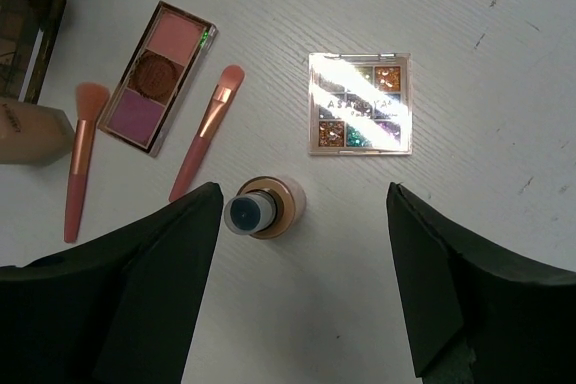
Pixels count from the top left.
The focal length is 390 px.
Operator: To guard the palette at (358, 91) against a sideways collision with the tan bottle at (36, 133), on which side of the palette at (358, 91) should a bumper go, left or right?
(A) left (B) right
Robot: (A)
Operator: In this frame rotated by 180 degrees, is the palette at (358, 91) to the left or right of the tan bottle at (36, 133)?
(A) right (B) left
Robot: (B)
